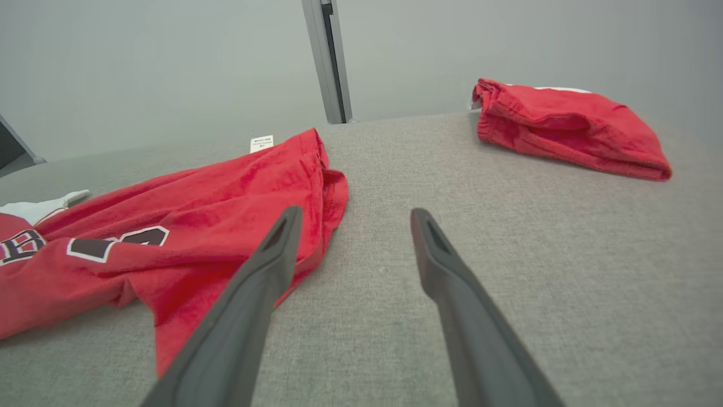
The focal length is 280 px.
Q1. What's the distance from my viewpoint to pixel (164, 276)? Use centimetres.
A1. 15.6 cm

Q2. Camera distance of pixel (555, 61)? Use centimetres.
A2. 55.7 cm

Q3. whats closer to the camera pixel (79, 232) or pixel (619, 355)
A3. pixel (619, 355)

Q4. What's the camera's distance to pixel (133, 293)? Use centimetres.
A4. 16.5 cm

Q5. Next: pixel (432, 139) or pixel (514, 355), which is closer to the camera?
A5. pixel (514, 355)

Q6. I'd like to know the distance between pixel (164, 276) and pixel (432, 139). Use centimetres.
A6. 26.2 cm

